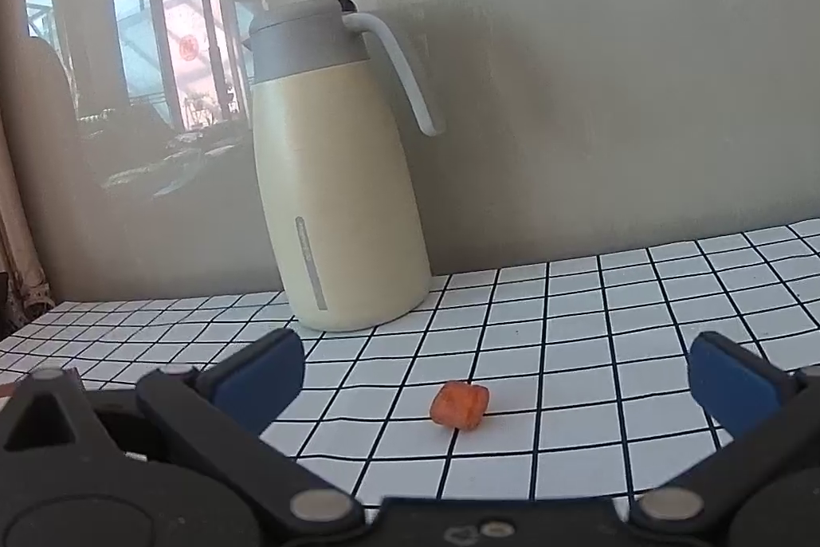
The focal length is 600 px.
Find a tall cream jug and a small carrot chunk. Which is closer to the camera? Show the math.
Tall cream jug: at (338, 198), depth ≈ 45.2 cm
Small carrot chunk: at (457, 407), depth ≈ 31.4 cm
Compare the depths: 31.4 < 45.2
Answer: small carrot chunk
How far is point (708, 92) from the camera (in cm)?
53.1
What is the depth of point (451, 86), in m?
0.558
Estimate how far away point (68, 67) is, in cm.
60.4
